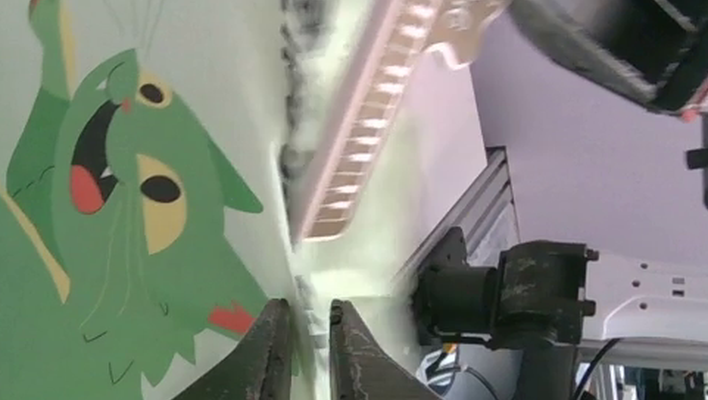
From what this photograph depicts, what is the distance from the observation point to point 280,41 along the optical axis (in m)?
0.150

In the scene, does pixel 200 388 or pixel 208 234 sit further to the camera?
pixel 208 234

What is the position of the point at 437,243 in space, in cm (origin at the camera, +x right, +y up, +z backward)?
(8.3, -4.4, -64.2)

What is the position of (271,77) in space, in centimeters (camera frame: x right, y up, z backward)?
(-2.0, 2.9, -15.1)

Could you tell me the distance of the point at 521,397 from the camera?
0.792 metres

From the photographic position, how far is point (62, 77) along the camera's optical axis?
17.6cm

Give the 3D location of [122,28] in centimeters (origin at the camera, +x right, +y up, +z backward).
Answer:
(-6.1, 4.5, -16.6)

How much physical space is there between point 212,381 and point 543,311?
0.459 m

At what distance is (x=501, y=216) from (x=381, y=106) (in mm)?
695

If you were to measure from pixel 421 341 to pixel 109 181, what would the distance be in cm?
46.5

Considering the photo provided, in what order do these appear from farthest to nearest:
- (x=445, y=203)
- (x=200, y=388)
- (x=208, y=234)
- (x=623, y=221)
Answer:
(x=623, y=221), (x=445, y=203), (x=208, y=234), (x=200, y=388)

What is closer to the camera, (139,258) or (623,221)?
(139,258)

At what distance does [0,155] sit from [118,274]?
5.9 cm

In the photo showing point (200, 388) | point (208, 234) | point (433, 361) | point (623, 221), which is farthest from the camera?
point (623, 221)

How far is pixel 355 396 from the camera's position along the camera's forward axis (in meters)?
0.086

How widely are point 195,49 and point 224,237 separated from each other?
0.048 meters

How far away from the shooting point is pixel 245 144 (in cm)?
15.3

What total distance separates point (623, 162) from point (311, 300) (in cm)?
73.7

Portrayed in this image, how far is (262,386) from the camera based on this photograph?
0.090 metres

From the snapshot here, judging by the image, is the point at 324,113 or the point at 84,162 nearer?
the point at 324,113

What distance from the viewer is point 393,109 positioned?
160 millimetres

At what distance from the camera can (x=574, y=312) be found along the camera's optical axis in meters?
0.504

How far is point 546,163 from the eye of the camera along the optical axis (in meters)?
0.840
